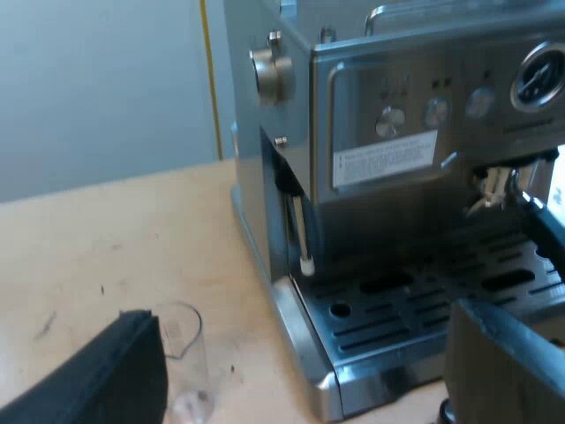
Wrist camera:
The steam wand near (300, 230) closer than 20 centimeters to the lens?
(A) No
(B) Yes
(A) No
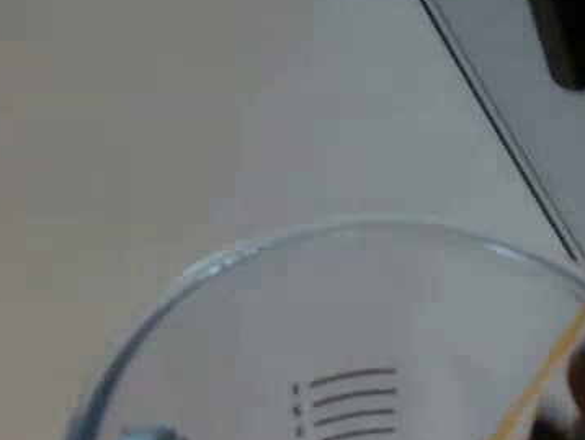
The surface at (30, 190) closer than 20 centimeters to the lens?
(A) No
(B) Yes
(A) No
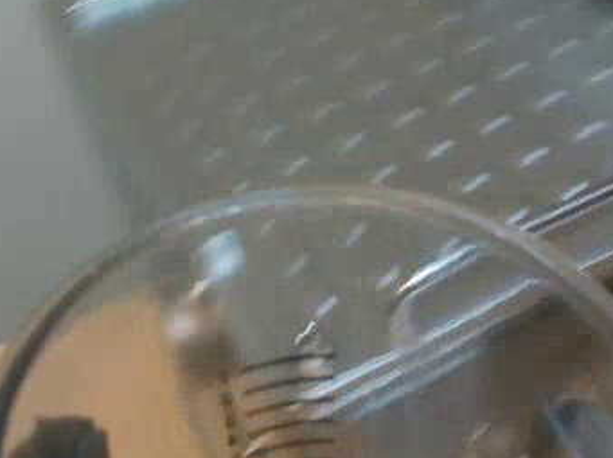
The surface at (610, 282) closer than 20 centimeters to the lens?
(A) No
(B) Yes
(A) No
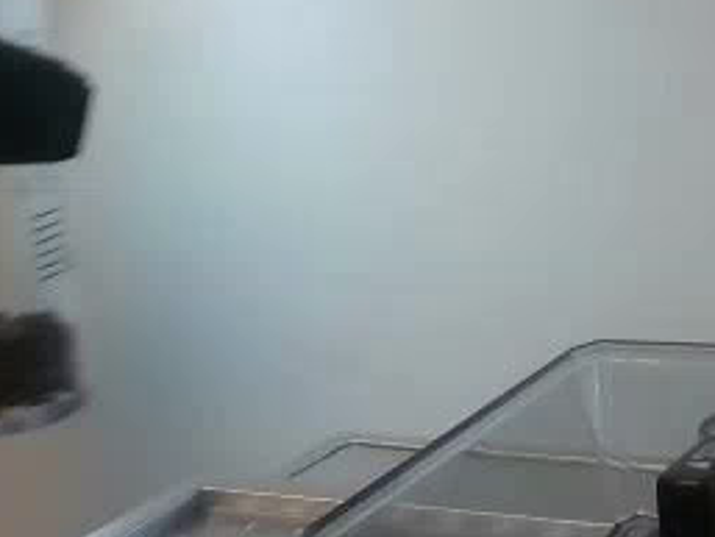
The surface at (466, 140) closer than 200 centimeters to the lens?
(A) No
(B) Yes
(B) Yes
